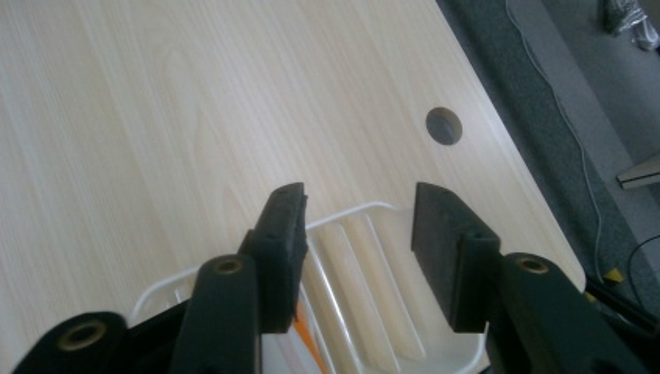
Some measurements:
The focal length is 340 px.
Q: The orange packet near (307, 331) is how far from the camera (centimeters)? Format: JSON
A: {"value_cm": 31.0}
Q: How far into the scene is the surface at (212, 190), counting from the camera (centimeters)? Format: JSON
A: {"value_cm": 32.2}
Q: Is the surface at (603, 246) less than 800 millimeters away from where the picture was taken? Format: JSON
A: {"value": false}
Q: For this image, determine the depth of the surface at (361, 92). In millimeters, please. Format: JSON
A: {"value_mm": 386}
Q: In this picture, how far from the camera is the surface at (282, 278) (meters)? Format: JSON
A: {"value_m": 0.073}
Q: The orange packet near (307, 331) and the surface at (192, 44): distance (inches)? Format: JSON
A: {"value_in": 12.2}
